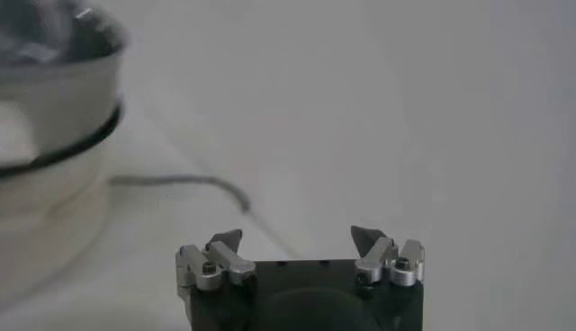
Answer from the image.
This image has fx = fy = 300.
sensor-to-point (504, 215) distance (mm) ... 289
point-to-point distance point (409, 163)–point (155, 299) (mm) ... 309
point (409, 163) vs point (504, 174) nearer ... point (504, 174)
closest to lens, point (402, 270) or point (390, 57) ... point (402, 270)
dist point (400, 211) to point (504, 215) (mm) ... 99
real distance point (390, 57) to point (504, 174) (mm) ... 162
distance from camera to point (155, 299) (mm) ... 312
